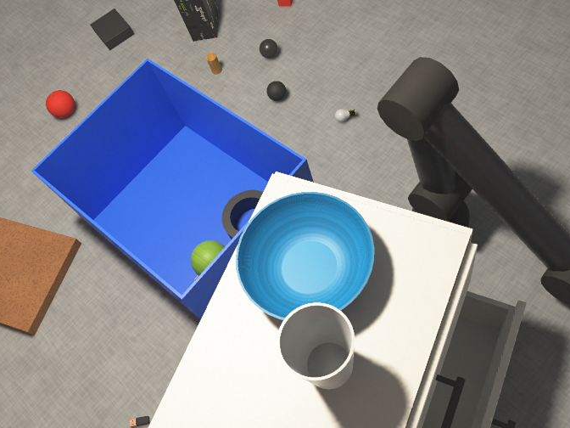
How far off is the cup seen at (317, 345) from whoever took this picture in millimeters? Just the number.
773

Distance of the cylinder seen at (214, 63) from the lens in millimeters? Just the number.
1392

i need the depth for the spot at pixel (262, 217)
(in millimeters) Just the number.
829

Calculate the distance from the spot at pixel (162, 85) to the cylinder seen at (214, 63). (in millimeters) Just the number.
190

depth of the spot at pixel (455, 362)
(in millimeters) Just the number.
1028

